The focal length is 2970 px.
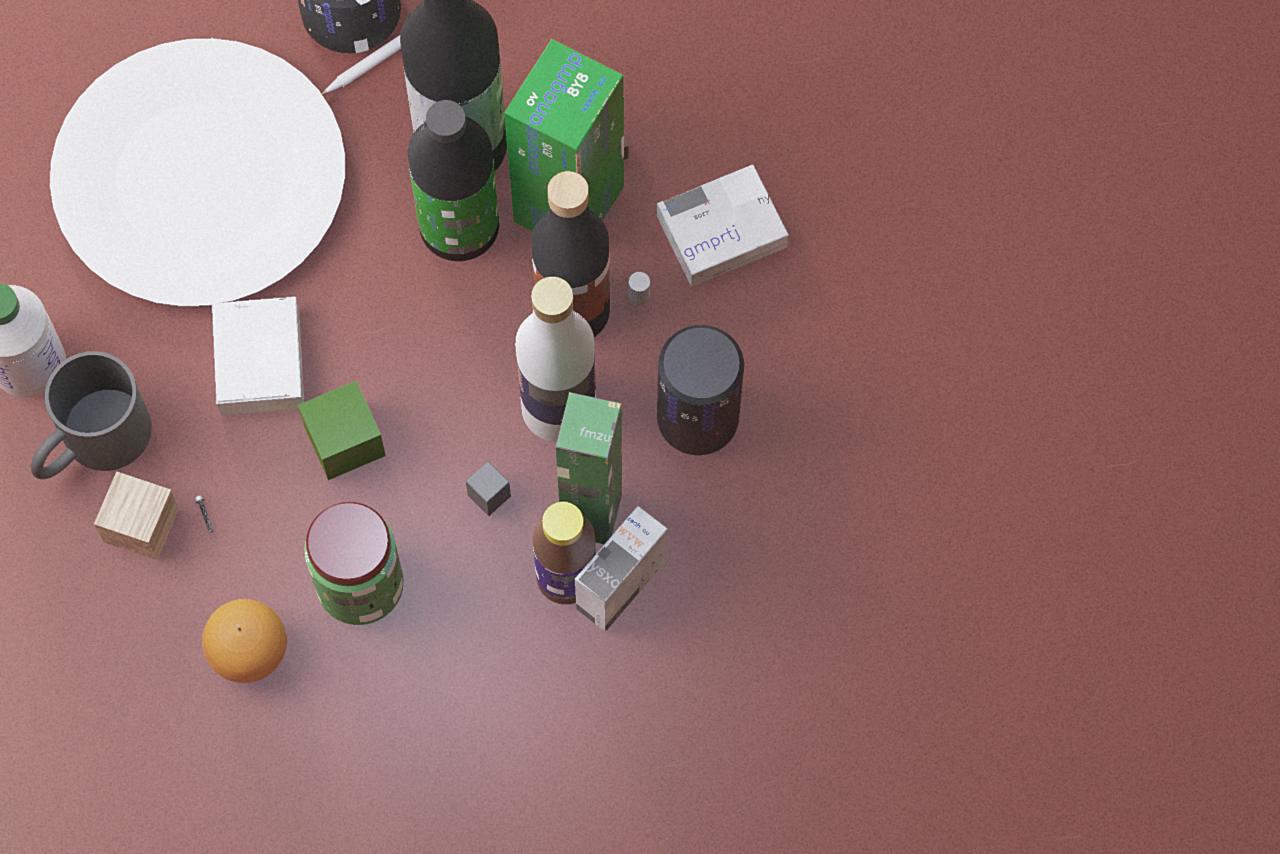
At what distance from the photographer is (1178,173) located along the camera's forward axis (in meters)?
2.466

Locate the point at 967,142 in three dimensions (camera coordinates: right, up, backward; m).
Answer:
(0.273, 0.237, -2.475)

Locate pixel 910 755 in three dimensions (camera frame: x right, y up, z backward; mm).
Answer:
(209, -254, -2293)

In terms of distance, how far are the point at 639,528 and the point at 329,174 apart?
0.421 meters

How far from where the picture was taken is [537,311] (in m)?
2.176

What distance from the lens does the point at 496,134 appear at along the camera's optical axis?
7.903ft

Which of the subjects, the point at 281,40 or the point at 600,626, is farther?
the point at 281,40

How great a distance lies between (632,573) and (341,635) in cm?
24.0

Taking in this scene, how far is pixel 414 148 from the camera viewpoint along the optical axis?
2.305 m

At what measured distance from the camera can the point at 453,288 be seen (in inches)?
95.56

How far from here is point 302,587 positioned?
2338 millimetres

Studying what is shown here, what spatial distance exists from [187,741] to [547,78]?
1.906 ft

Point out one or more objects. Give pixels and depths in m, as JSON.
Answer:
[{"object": "box", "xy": [565, 132], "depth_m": 2.252}]

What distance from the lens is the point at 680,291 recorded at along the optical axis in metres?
2.427

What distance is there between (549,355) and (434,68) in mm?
243

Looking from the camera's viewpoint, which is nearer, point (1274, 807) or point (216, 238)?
point (1274, 807)

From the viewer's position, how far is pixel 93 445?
2.315 metres
